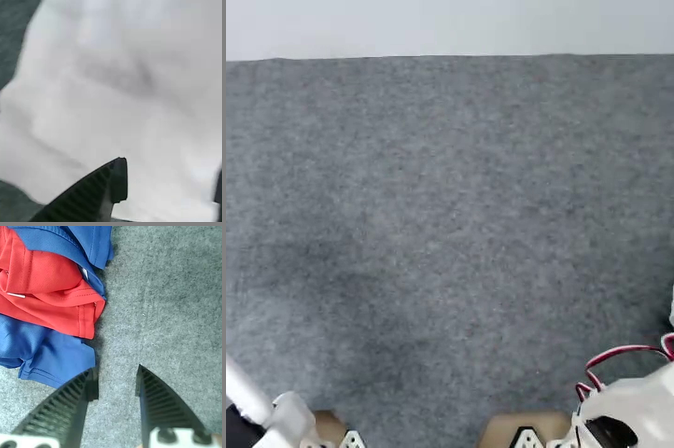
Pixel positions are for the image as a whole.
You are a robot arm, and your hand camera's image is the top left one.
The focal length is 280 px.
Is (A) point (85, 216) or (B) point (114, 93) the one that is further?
(B) point (114, 93)

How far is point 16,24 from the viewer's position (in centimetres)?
20.9

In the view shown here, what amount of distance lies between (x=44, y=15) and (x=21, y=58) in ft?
0.113

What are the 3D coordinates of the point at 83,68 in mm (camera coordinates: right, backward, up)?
(-20, -215, 32)

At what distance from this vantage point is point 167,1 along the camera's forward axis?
0.722ft

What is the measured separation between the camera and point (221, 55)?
9.27 inches

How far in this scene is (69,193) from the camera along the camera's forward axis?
0.341 feet

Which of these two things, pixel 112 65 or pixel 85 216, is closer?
pixel 85 216

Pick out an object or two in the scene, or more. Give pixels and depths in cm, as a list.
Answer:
- white shirt (135, 81): 22.3 cm

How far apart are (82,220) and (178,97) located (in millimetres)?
162

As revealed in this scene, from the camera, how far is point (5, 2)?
0.205 m

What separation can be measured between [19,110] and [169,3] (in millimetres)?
139

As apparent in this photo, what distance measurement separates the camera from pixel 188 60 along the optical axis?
0.755ft

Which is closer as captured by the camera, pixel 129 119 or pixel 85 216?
pixel 85 216

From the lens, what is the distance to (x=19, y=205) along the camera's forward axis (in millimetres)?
229

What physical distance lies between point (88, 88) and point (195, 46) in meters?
0.096

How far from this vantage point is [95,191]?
10.7 cm

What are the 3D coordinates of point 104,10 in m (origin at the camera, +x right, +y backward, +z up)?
(-0.004, -0.212, 0.074)
